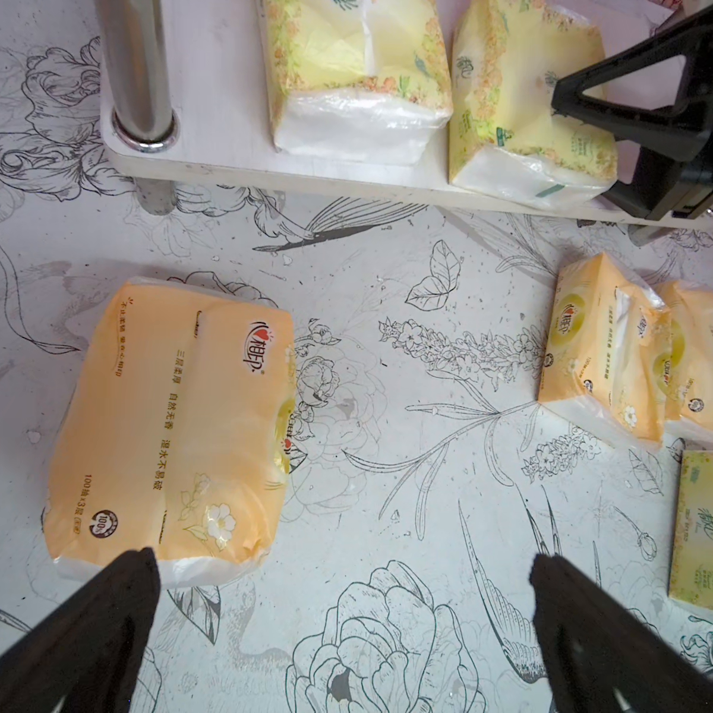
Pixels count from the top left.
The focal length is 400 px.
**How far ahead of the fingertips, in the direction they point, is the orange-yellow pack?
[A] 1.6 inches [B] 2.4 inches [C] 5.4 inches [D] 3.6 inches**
[D]

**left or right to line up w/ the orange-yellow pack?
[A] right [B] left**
[B]

